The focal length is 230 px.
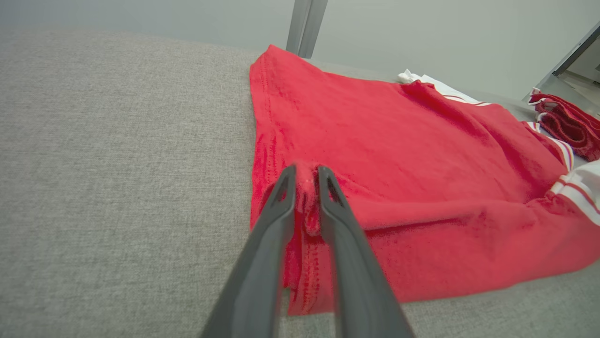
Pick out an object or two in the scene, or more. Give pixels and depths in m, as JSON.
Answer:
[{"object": "red garment", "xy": [399, 165], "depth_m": 0.198}]

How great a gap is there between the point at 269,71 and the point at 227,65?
0.176 ft

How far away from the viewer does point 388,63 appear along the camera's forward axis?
68.9 cm

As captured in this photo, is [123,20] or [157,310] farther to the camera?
[123,20]

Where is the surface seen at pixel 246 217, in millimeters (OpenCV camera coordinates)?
(-32, 34, 138)

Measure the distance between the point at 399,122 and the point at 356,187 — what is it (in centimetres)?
12.1

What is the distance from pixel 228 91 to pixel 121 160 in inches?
4.29

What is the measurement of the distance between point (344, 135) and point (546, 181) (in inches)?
8.91

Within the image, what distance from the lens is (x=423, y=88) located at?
29.1cm

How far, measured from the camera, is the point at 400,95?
296mm

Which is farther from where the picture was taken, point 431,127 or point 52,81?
point 431,127

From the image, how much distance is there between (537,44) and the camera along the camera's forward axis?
724mm

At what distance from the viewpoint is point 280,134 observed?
18.1 cm

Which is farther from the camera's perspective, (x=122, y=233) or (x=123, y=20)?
(x=123, y=20)

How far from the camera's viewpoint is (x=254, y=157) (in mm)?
163

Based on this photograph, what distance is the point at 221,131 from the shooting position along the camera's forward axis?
0.585 ft

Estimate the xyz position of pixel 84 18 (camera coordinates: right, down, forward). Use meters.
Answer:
(-0.475, -0.315, 0.469)

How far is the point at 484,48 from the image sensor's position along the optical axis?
2.309 ft
